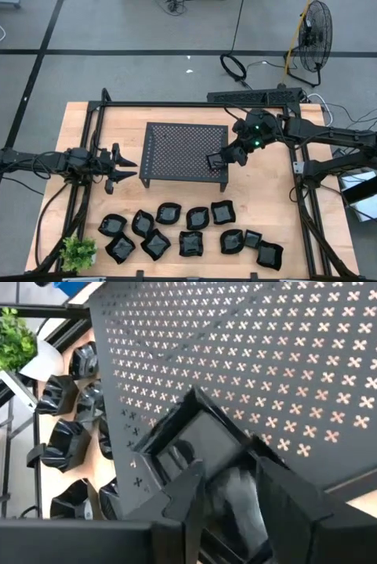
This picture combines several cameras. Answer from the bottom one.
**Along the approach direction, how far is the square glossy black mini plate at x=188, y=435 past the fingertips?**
6.2 cm ahead.

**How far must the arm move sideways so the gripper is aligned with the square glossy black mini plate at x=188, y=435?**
Approximately 2.1 cm left.

